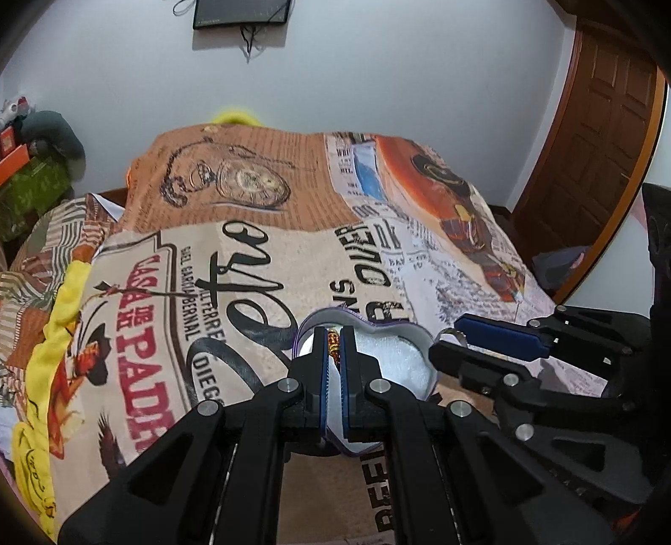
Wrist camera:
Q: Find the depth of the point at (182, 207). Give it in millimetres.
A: Approximately 312 mm.
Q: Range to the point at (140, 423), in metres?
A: Maybe 0.116 m.
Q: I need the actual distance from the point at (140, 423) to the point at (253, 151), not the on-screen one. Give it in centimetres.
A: Roughly 50.4 cm.
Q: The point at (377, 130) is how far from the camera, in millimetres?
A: About 1197 mm.
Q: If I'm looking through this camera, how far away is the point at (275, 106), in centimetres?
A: Estimated at 99.5 cm.
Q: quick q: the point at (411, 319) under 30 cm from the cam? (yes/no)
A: yes
